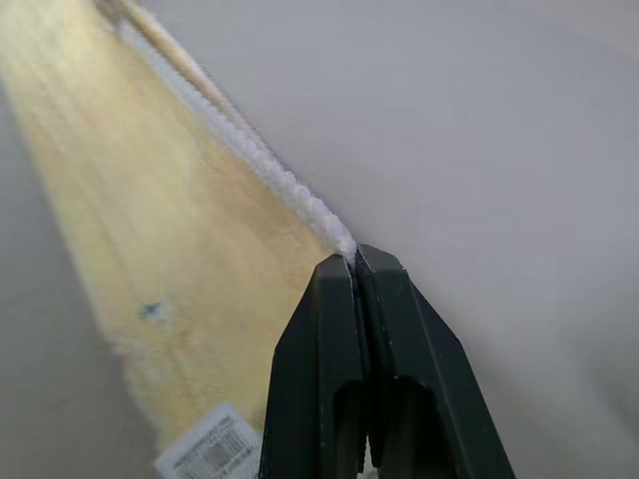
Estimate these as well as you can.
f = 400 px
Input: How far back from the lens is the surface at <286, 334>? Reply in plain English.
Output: Maybe 0.068 meters.
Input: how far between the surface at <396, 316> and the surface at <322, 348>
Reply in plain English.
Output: Somewhere around 0.014 meters.
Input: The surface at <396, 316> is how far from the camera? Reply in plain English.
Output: 0.066 meters.
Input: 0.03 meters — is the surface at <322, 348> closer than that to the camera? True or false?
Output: False
